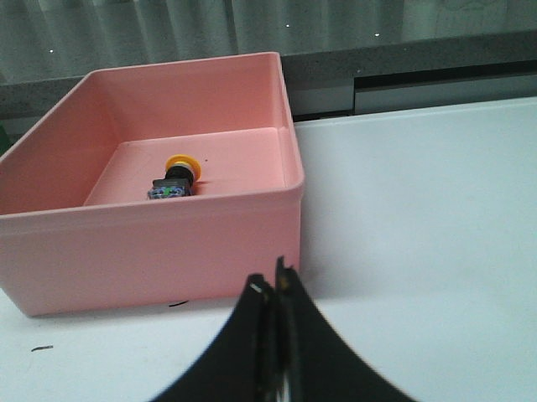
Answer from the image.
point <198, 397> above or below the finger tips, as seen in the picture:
below
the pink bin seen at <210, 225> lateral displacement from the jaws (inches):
left: 1.6
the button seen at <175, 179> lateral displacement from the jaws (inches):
left: 3.8
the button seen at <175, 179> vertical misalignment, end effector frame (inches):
down: 2.5
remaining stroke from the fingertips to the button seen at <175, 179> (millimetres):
295
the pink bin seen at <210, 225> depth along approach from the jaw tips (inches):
6.0
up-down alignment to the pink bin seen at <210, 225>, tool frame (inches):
down: 1.9
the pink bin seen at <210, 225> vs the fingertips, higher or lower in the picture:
higher
